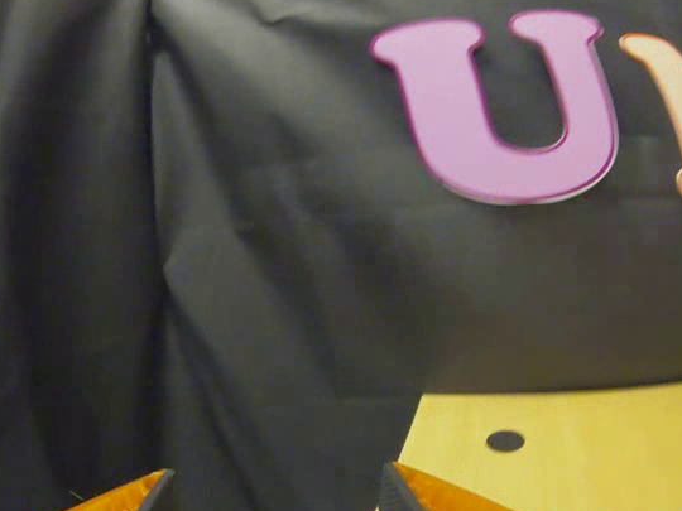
how far is it the spot at pixel x=226, y=360 to the spot at pixel x=288, y=281
(in centimeters)

17.3

Given the spot at pixel x=226, y=360 and the spot at pixel x=595, y=317, return the one farther from the camera.

spot at pixel x=226, y=360

Report the depth value at the spot at pixel x=275, y=105. (in centimeters)

53.1

Is the spot at pixel x=478, y=59 more in the foreground than the spot at pixel x=145, y=42? (Y/N)

Y.

For this image, is the camera closer to the spot at pixel x=288, y=281 or not, when compared with the spot at pixel x=105, y=386? (Y/N)

N.

